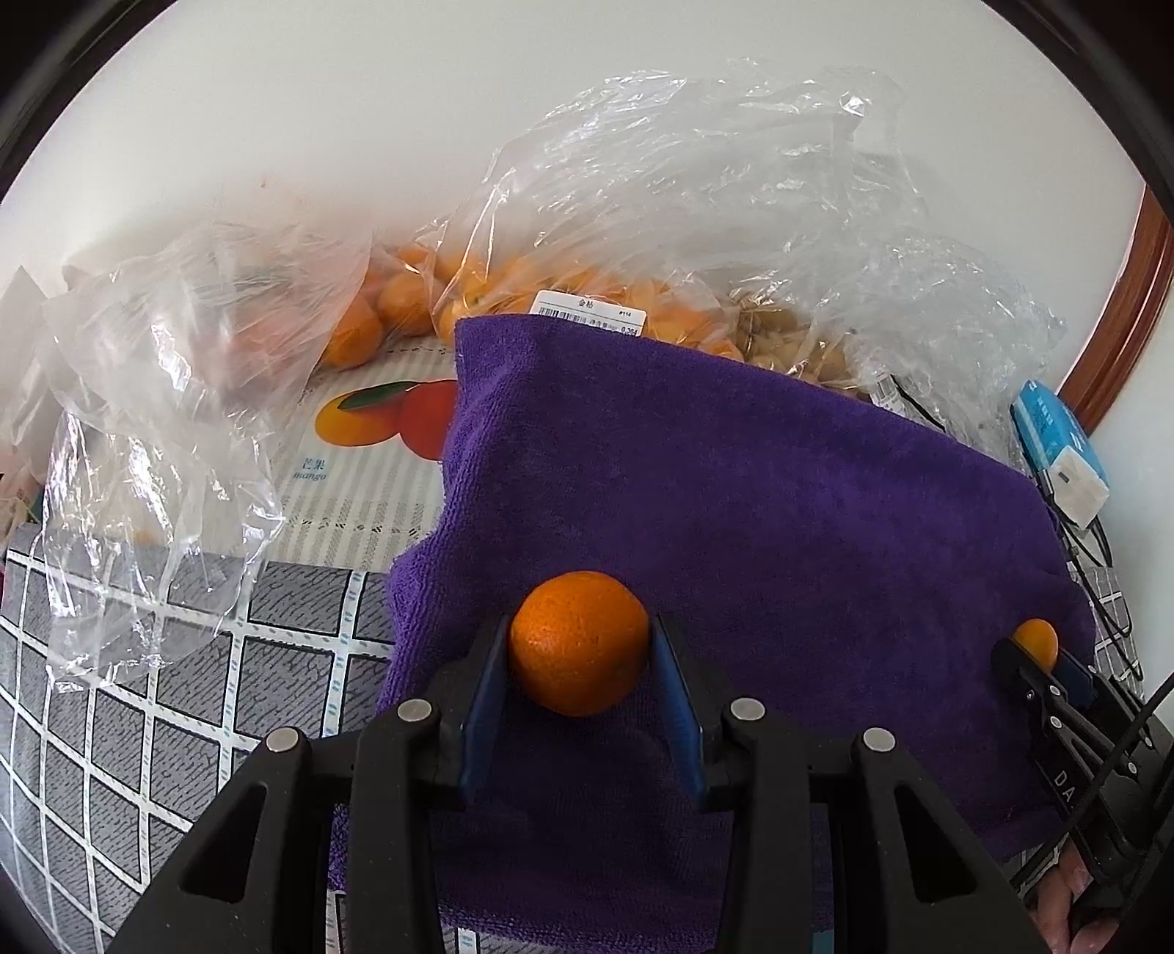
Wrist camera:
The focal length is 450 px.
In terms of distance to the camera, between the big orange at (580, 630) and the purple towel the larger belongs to the purple towel.
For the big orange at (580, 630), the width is 3.4 centimeters.
